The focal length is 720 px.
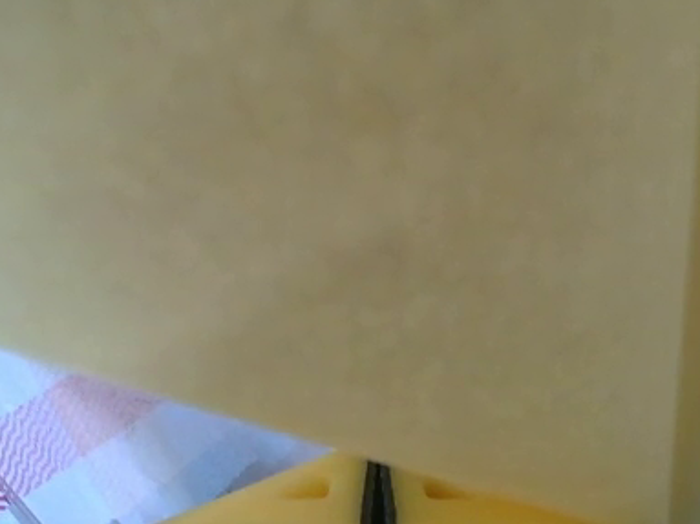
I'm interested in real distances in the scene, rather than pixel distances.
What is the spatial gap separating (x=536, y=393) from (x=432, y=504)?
0.71 inches

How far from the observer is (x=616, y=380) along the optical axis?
0.195 ft

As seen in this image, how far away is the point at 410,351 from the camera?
68mm

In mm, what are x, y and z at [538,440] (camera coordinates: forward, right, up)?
(68, 18, -17)

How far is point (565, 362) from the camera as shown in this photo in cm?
6.2

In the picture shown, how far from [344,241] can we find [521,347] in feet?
0.060

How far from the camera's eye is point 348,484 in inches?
3.12

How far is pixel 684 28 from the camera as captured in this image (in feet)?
0.137

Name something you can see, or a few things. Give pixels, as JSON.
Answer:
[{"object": "paper", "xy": [286, 104]}]

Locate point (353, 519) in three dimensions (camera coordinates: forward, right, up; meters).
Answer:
(0.072, 0.000, -0.025)

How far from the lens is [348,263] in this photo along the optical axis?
0.215ft

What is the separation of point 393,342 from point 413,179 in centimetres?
1.7

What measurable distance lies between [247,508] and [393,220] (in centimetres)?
3.4

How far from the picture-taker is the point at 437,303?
65 mm

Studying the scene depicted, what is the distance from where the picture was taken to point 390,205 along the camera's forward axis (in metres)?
0.061
